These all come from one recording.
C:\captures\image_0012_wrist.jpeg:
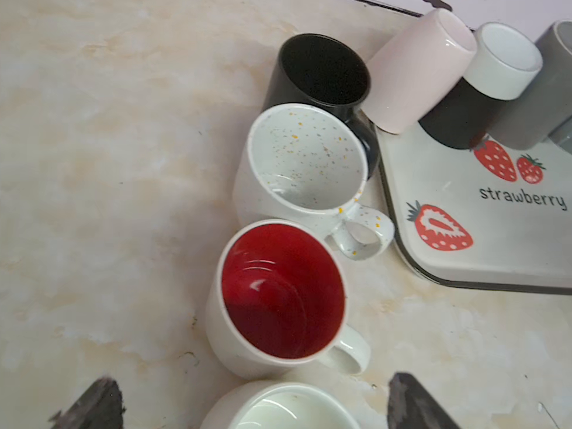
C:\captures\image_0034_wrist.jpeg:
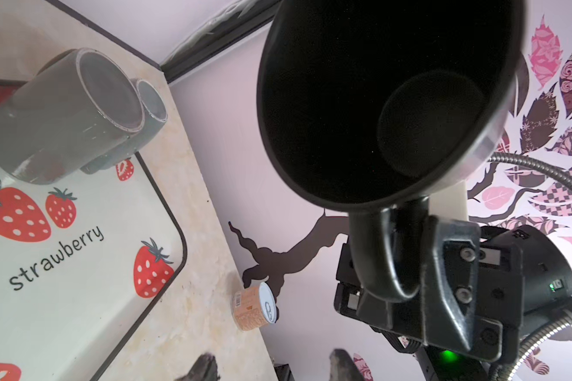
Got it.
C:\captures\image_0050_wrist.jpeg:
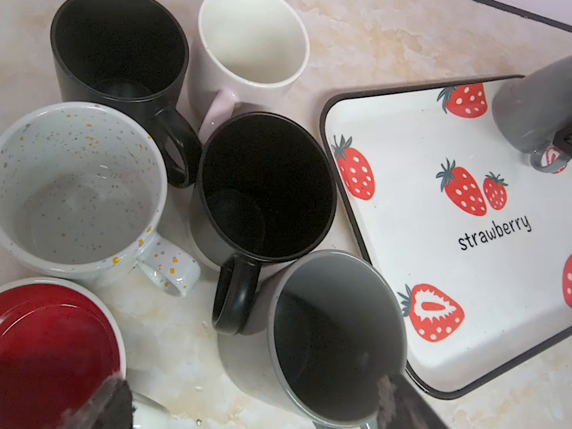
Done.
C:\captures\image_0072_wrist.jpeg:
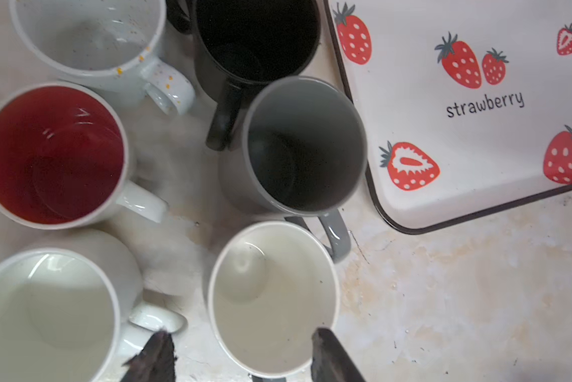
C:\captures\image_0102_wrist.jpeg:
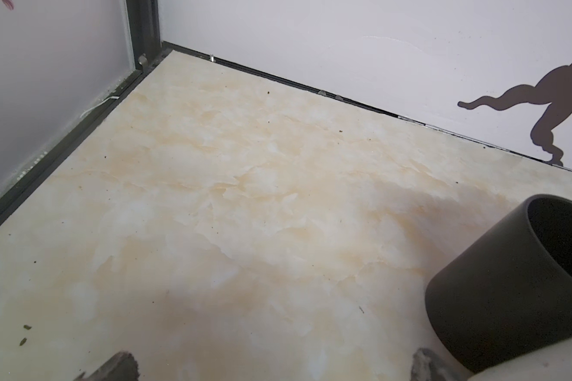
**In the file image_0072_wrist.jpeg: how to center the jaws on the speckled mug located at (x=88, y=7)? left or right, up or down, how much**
I'd say 117 mm to the left and 69 mm up.

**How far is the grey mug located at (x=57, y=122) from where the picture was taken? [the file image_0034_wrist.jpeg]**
I'd estimate 243 mm.

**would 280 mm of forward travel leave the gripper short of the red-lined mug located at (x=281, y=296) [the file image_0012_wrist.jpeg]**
No.

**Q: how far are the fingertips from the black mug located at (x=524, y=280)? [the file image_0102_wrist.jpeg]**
150 mm.

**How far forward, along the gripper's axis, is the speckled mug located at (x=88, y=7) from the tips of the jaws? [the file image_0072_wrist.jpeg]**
About 232 mm.

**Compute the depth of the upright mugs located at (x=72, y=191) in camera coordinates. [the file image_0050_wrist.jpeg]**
Close to 284 mm.

